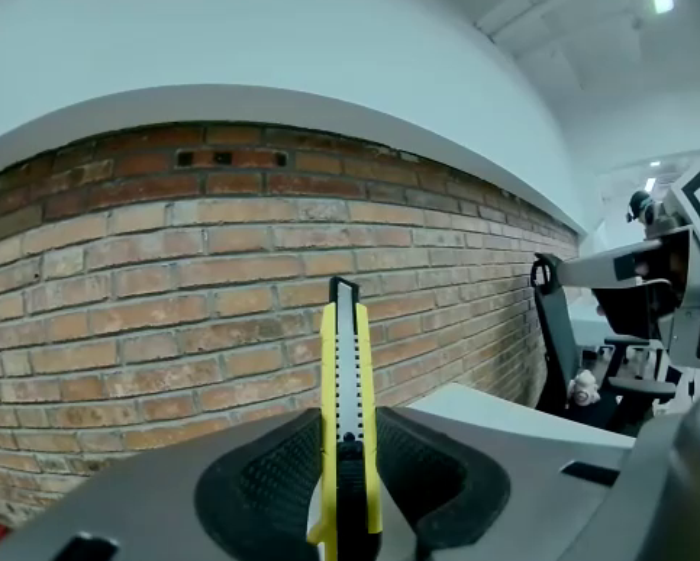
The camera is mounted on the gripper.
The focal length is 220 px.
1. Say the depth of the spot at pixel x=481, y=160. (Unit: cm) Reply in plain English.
It's 55.6 centimetres away.
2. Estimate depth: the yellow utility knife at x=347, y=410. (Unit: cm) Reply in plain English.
I'd estimate 9.3 centimetres.
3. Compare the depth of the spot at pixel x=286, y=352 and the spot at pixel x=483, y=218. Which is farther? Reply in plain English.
The spot at pixel x=483, y=218 lies farther out.
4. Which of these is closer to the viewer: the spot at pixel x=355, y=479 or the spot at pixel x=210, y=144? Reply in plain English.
The spot at pixel x=355, y=479, it seems.
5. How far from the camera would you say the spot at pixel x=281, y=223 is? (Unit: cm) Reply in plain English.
41.2 centimetres from the camera.
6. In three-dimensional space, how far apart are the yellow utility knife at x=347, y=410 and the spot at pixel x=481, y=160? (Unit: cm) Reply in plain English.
Somewhere around 73.5 centimetres.
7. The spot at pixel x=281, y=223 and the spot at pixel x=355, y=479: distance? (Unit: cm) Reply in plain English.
About 41.4 centimetres.
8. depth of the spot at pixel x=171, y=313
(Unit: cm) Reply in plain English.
Approximately 30.7 centimetres.
